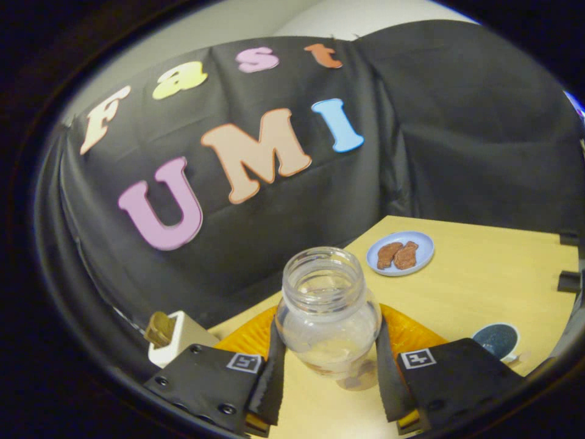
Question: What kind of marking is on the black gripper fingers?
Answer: Each finger has a square black-and-white tag marker on it.

Question: Give me the range from the camera to the point seen at (409, 332).
Answer: 7.9 centimeters

Question: How far does the blue plate seen at (401, 253) sit from the wooden table seen at (485, 286)?
Answer: 25.8 centimeters

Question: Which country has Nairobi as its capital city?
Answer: Nairobi is the capital of Kenya.

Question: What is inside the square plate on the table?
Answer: The plate is round; it holds brown food-like pieces.

Question: Depth to point (270, 185), please.
Answer: 66.2 centimeters

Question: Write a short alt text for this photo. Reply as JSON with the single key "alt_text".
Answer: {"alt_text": "A robot gripper around a clear glass jar at a light wooden table, with colorful letters on a black cloth behind it."}

